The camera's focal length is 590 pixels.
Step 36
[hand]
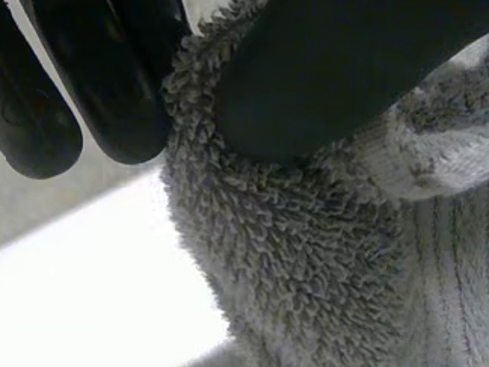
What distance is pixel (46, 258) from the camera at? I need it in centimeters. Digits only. 60.5
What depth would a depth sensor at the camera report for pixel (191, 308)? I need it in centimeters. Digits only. 43.8
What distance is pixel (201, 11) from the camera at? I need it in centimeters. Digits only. 73.4
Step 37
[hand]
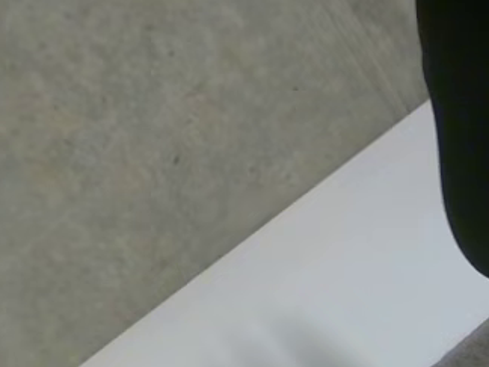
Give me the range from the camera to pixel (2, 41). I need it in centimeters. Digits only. 49.3
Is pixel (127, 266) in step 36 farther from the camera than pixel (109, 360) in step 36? Yes
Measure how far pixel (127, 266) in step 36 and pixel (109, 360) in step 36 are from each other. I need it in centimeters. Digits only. 12.8
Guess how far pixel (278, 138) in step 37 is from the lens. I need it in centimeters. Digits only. 56.9
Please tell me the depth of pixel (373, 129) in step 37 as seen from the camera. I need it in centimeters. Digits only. 59.1
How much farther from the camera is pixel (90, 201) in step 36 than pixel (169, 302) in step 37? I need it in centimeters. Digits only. 16.4
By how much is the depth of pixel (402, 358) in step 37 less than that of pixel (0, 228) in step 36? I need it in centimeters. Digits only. 36.5
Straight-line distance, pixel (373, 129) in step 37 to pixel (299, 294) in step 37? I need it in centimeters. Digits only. 23.0
